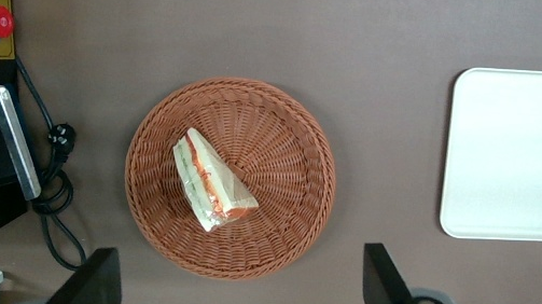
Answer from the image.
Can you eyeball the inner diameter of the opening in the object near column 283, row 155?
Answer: ~27 centimeters
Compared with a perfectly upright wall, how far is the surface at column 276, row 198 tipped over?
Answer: ~87 deg
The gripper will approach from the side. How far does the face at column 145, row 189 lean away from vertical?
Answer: ~31 deg
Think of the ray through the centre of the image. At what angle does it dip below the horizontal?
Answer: ~76 deg
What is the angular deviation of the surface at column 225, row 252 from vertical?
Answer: ~45 deg
